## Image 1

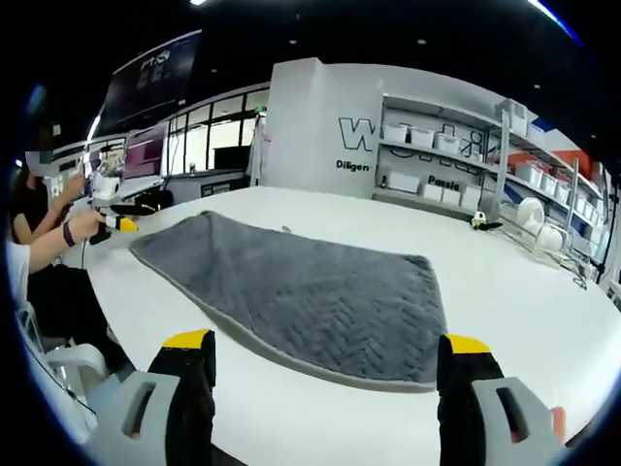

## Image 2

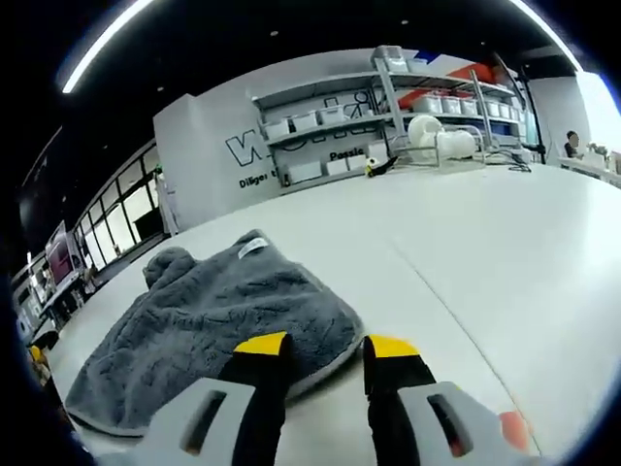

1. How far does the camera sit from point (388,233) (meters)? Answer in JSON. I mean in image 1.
{"result_m": 0.623}
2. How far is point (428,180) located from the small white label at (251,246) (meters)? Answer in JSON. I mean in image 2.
{"result_m": 0.568}
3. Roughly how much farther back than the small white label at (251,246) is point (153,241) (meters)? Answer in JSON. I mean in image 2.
{"result_m": 1.757}
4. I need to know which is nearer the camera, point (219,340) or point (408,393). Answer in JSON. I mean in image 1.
{"result": "point (408,393)"}
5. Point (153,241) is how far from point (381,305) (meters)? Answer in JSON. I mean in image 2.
{"result_m": 2.990}
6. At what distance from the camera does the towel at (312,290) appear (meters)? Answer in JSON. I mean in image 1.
{"result_m": 0.303}
